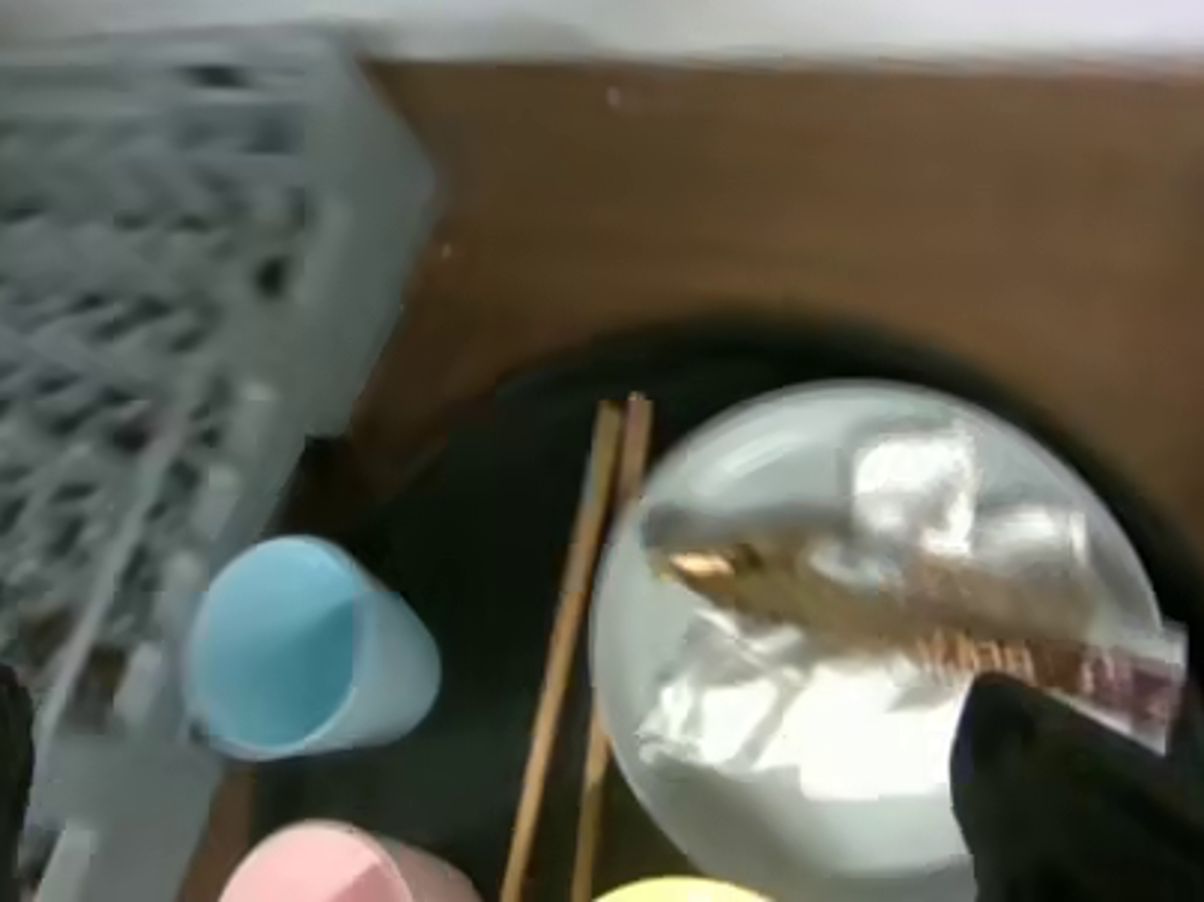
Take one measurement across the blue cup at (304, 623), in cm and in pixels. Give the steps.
Real size ≈ 7.6 cm
Edges: (292, 539), (322, 749)
Apparent size = √((322 - 292)² + (749 - 539)²) = 212 px
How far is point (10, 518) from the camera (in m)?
0.529
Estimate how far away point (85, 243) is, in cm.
56.3
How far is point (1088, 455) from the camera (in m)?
0.334
